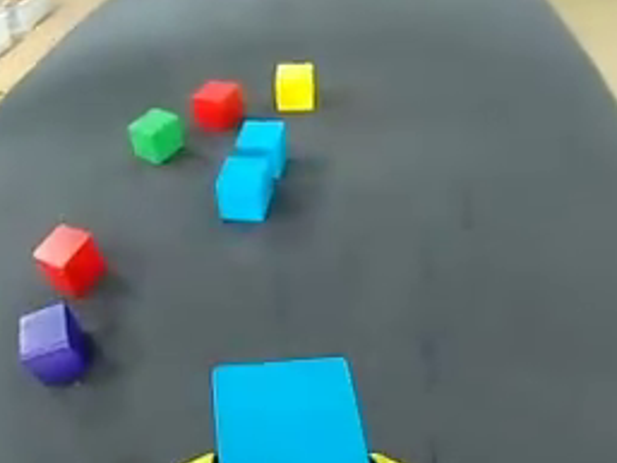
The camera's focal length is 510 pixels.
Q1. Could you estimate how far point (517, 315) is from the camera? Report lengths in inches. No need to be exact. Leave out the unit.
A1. 11

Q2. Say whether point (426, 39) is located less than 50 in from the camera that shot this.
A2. yes

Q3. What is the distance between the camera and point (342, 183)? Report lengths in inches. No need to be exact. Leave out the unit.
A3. 14

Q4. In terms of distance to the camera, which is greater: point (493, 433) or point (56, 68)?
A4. point (56, 68)

